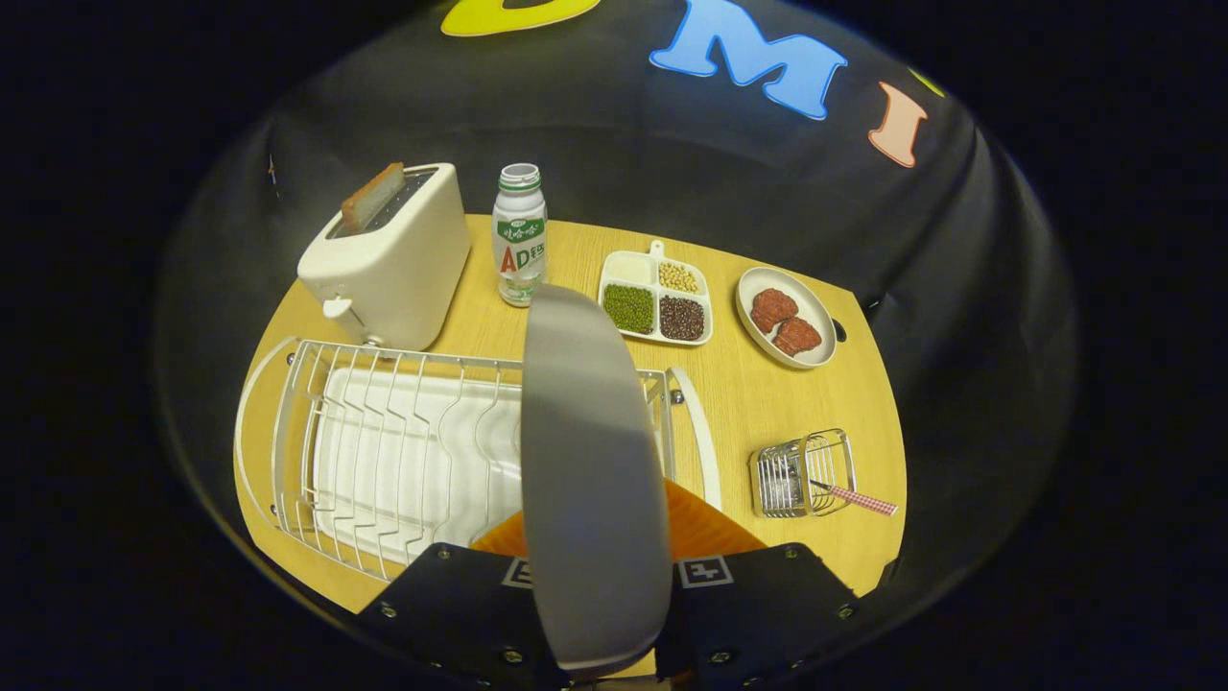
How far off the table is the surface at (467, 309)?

about 0.0cm

